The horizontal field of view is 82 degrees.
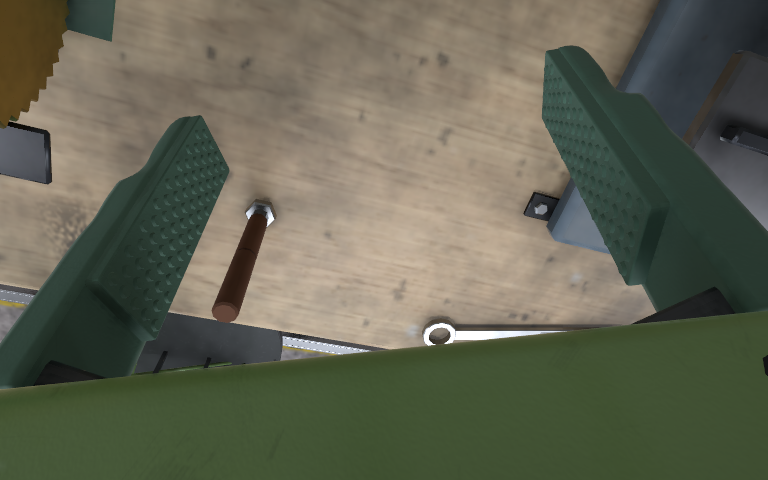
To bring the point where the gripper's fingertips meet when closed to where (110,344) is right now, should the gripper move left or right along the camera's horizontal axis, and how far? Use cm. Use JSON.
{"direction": "left", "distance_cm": 5.5}

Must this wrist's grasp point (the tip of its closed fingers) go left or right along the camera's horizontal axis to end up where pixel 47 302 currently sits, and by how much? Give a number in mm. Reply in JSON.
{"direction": "left", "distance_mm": 62}

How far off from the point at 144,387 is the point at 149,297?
57 mm

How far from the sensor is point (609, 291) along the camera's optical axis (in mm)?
516

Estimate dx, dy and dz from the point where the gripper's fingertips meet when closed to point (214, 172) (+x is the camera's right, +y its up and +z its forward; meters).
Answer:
(-0.051, -0.017, 0.003)

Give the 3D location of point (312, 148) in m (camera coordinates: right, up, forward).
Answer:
(-0.065, 0.083, 0.406)

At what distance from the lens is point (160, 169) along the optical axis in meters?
0.119

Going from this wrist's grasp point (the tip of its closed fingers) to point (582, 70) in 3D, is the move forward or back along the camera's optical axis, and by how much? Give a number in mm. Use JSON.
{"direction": "back", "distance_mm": 28}

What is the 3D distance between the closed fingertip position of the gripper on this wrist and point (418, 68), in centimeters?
26.6

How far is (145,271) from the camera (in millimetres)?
105

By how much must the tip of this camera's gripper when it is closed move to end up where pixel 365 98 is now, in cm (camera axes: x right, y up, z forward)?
(-1.2, 8.5, 24.9)

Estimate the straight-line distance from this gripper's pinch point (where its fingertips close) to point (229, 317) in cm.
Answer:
20.0

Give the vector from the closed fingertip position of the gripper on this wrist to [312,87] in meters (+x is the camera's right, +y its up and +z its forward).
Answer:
(-0.057, 0.091, 0.240)

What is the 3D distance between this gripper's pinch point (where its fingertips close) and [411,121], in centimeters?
27.2

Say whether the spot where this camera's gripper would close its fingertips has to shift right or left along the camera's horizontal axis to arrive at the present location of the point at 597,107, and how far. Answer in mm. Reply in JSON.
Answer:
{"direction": "right", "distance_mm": 52}

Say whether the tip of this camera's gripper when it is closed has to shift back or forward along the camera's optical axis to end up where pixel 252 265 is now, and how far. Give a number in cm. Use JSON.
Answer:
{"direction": "forward", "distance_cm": 20.0}

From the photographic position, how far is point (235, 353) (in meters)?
1.295

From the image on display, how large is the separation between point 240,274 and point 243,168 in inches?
5.15

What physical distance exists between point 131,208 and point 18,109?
0.207 meters

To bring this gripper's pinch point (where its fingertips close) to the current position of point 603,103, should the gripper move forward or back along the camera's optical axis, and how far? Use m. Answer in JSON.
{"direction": "back", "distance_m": 0.041}
